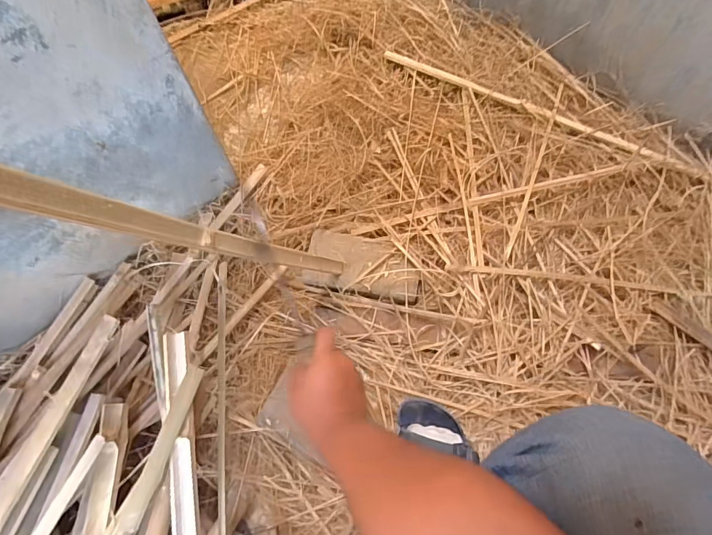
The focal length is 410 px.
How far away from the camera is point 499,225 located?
2.407ft

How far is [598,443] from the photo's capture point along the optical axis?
0.278 m

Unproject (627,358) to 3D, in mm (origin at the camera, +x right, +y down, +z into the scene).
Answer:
(426, 142, 648)

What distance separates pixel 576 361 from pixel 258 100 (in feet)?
2.783

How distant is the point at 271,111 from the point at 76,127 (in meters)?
0.486

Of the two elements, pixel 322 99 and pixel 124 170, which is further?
pixel 322 99

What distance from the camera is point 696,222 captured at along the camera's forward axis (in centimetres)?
73.2

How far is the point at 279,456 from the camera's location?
2.120ft

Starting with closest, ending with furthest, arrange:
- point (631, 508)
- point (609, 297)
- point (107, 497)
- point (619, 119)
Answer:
point (631, 508), point (107, 497), point (609, 297), point (619, 119)

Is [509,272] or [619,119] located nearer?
[509,272]

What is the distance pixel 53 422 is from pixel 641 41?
1167 mm

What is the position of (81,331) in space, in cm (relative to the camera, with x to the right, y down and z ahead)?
(-46.9, 10.9, 70.8)

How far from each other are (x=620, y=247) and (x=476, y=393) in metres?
0.366

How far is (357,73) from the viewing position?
2.869ft

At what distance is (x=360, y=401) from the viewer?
47.2 cm

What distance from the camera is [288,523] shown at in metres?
0.623

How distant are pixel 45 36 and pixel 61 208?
11.78 inches

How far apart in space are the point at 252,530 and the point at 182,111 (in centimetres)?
64.9

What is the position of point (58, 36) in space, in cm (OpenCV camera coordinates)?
(-32.4, -25.2, 45.0)

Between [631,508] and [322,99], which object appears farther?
[322,99]

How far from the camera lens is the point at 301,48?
3.255ft

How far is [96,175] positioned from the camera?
1.968ft

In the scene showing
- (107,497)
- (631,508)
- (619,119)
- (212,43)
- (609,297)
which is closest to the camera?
(631,508)
